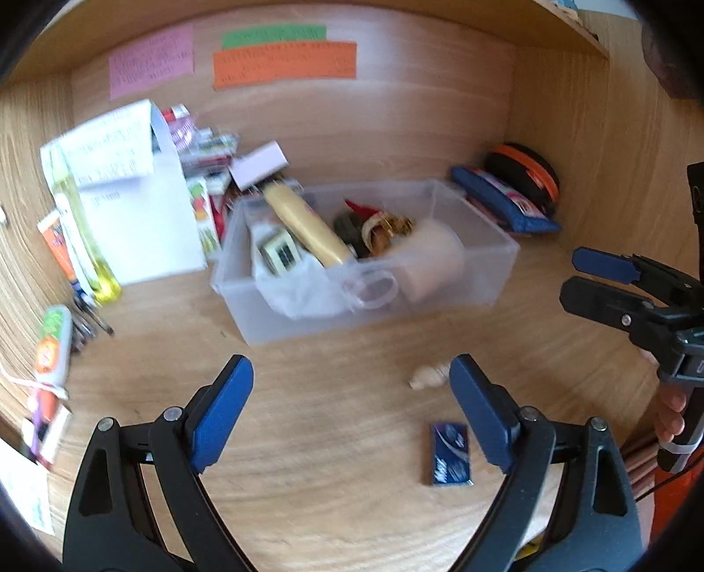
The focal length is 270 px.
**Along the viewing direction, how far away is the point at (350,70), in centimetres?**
30.5 centimetres

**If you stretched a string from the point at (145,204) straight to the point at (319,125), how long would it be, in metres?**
0.267 metres

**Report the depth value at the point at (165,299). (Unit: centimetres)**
25.7 centimetres

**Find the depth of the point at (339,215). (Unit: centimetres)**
30.4 centimetres

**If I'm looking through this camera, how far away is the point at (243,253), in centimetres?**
25.3 centimetres

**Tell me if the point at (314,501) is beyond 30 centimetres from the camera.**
No

